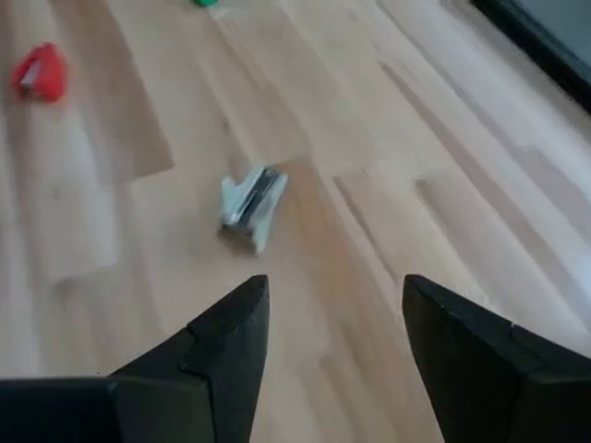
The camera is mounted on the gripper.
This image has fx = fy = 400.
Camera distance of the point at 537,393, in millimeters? 55 millimeters.
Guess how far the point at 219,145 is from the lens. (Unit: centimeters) 25.9 centimeters.
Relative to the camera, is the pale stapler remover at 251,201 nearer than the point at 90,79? Yes.
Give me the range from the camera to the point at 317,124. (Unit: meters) 0.278 meters.
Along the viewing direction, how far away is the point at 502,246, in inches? 9.6 inches.
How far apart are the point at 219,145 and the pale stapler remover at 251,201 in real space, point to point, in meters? 0.063 meters.
